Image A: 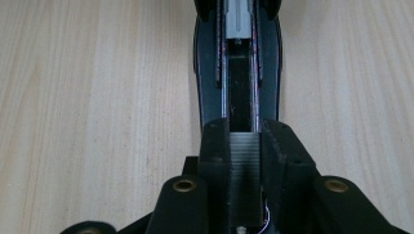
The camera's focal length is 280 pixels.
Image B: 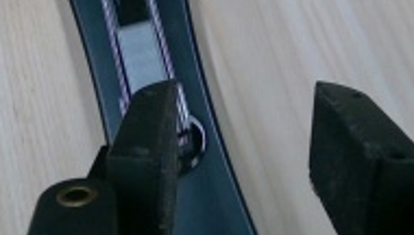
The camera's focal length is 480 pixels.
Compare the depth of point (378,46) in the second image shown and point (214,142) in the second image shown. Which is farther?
point (378,46) in the second image shown
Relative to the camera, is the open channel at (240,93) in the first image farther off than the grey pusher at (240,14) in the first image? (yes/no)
No.
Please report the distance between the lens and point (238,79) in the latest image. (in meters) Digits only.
0.186
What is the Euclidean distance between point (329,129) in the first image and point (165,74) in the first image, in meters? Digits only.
0.106
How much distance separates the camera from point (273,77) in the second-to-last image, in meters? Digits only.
0.155
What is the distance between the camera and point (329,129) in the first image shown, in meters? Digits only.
0.160
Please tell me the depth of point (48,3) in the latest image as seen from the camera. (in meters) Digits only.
0.192
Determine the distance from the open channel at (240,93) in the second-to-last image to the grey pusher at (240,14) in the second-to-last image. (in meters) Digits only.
0.047
